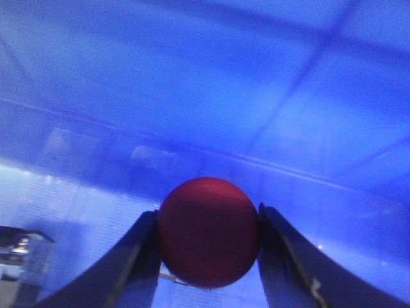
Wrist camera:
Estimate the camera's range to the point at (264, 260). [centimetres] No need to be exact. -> The camera is 11 centimetres from the point at (264, 260).
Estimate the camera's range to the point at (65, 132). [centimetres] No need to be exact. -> The camera is 21 centimetres from the point at (65, 132).
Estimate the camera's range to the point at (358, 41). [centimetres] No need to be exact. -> The camera is 11 centimetres from the point at (358, 41).
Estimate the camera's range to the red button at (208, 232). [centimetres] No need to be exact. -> The camera is 10 centimetres from the red button at (208, 232).
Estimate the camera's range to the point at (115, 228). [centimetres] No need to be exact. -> The camera is 19 centimetres from the point at (115, 228).
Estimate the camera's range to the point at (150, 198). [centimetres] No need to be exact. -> The camera is 20 centimetres from the point at (150, 198).
